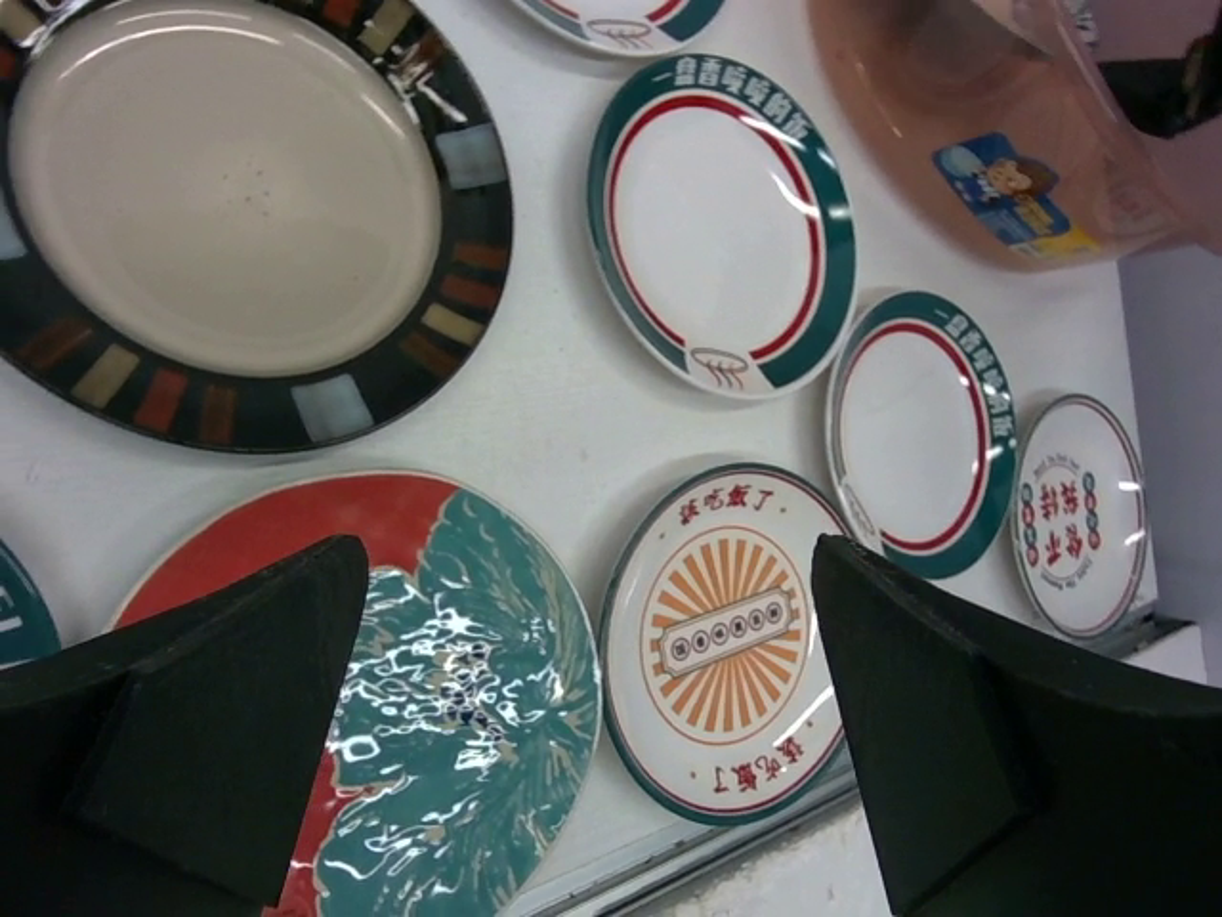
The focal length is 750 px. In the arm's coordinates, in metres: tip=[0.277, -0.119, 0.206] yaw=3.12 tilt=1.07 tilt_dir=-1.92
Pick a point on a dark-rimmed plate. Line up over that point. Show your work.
Dark-rimmed plate: pixel (220, 211)
Where the gripper would land: (361, 546)
Gap right in the image ≈ -0.063 m
Gap up in the image ≈ 0.139 m
Image right, in the arm's axes = (cos(yaw), sin(yaw)) = (cos(3.12), sin(3.12)) = (-1.000, 0.022)
Image up, in the arm's axes = (-sin(yaw), cos(yaw)) = (-0.022, -1.000)
Move = gap right * image right + gap up * image up = -0.063 * (-1.000, 0.022) + 0.139 * (-0.022, -1.000) = (0.060, -0.140) m
Goal = tip + move = (0.277, -0.119) + (0.060, -0.140) = (0.337, -0.259) m
Length of the move = sqrt(0.060^2 + (-0.140)^2) = 0.152 m
Lined up already (within 0.02 m)? 0.152 >= 0.02, so no
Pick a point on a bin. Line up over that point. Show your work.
Bin: pixel (972, 117)
Where the gripper would land: (361, 546)
Gap right in the image ≈ 0.328 m
Gap up in the image ≈ 0.254 m
Image right, in the arm's axes = (cos(yaw), sin(yaw)) = (cos(3.12), sin(3.12)) = (-1.000, 0.022)
Image up, in the arm's axes = (-sin(yaw), cos(yaw)) = (-0.022, -1.000)
Move = gap right * image right + gap up * image up = 0.328 * (-1.000, 0.022) + 0.254 * (-0.022, -1.000) = (-0.334, -0.247) m
Goal = tip + move = (0.277, -0.119) + (-0.334, -0.247) = (-0.057, -0.366) m
Length of the move = sqrt((-0.334)^2 + (-0.247)^2) = 0.415 m
Lined up already (within 0.02 m)? 0.415 >= 0.02, so no
